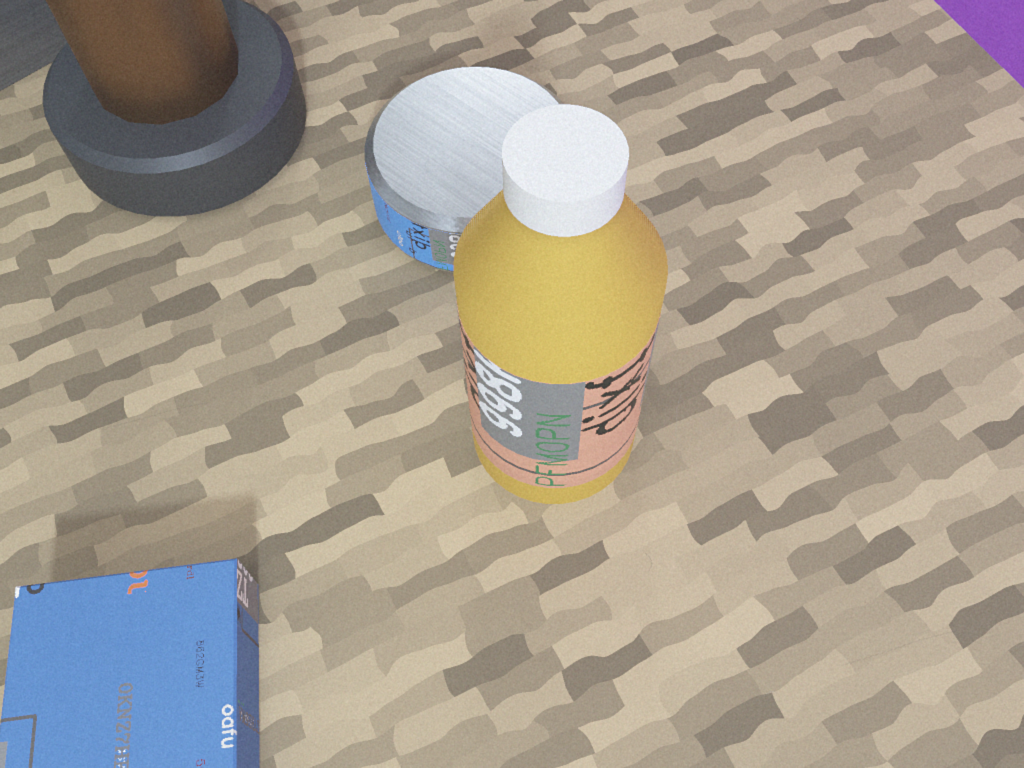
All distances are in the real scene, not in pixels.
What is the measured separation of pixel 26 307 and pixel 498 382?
0.726 ft

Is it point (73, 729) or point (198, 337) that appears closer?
point (73, 729)

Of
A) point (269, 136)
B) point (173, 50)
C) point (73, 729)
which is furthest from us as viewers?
point (269, 136)

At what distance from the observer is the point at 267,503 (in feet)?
1.16

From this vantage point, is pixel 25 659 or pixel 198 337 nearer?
pixel 25 659

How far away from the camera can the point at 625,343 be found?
26.5cm

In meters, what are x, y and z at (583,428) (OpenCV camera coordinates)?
(0.022, 0.013, 0.301)

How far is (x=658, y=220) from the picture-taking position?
16.19 inches

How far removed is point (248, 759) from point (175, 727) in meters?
0.03

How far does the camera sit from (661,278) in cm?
26.9

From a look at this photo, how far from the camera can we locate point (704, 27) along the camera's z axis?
0.46m

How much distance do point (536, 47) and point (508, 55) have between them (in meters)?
0.01

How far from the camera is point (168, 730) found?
0.29 metres

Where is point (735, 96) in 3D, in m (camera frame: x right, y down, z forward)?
(0.099, -0.128, 0.443)

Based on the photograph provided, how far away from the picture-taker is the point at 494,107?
15.58 inches

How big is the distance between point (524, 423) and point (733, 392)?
108mm

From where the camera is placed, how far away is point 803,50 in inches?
17.96

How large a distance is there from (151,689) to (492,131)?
0.23 meters

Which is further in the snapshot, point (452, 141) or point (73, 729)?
point (452, 141)

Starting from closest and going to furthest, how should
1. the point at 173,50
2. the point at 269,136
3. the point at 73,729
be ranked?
the point at 73,729
the point at 173,50
the point at 269,136

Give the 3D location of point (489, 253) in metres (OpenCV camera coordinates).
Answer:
(-0.006, -0.034, 0.258)

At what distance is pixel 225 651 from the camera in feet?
0.98

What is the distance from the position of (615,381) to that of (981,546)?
0.511 ft
